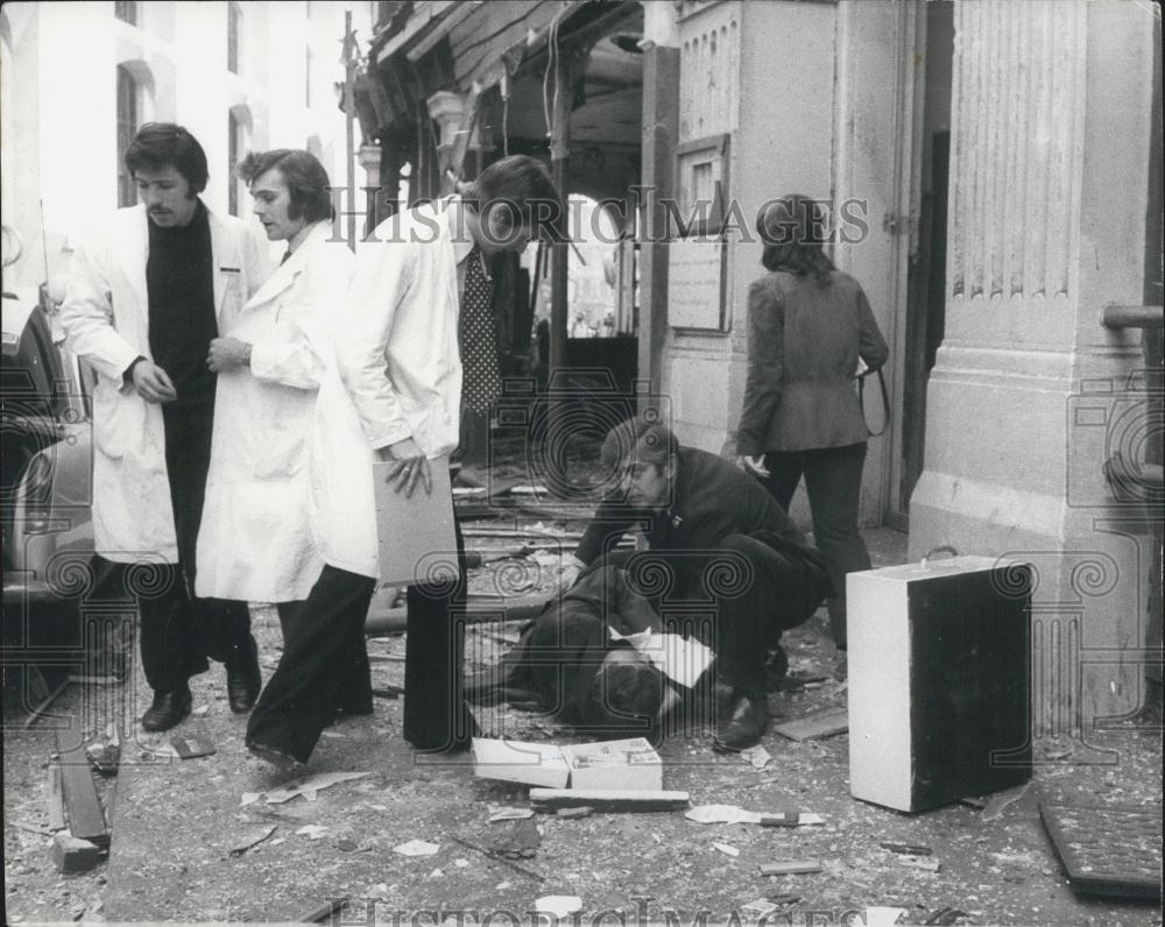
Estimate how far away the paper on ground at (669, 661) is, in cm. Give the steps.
Edges: (609, 627), (696, 685)
True size ≈ 35.7 cm
Size in the image = √((696 - 609)² + (685 - 627)²) = 105 px
Focal length ≈ 1370 px
Distance = focal length · true size / size in the image = 1370 · 35.7 / 105 = 465.8 cm
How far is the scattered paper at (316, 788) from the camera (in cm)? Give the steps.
Edges: (265, 804), (361, 772)
True size ≈ 31.1 cm
Size in the image = √((361 - 265)² + (804 - 772)²) = 101 px
Distance = focal length · true size / size in the image = 1370 · 31.1 / 101 = 421.9 cm
